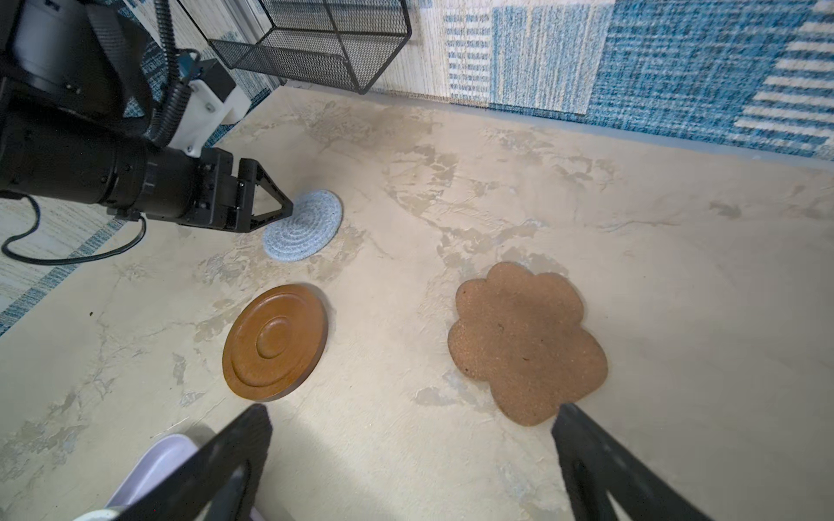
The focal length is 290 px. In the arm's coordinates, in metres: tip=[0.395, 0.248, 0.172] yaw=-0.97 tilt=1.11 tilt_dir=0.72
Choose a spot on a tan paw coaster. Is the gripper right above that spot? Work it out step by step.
Tan paw coaster: at (524, 337)
Where the gripper would land: (456, 458)
Error right in the image ≈ 0.065 m
Error up in the image ≈ 0.077 m
Image right, in the arm's axes = (cos(yaw), sin(yaw)) = (cos(-0.97), sin(-0.97)) = (0.565, -0.825)
Image up, in the arm's axes = (-sin(yaw), cos(yaw)) = (0.825, 0.565)
Move = error right * image right + error up * image up = 0.065 * (0.565, -0.825) + 0.077 * (0.825, 0.565) = (0.100, -0.010) m
New position = tip + move = (0.395, 0.248) + (0.100, -0.010) = (0.495, 0.238) m
Distance to move = sqrt(0.100^2 + (-0.010)^2) = 0.100 m
Lined up (within 0.02 m)? 0.100 >= 0.02, so no
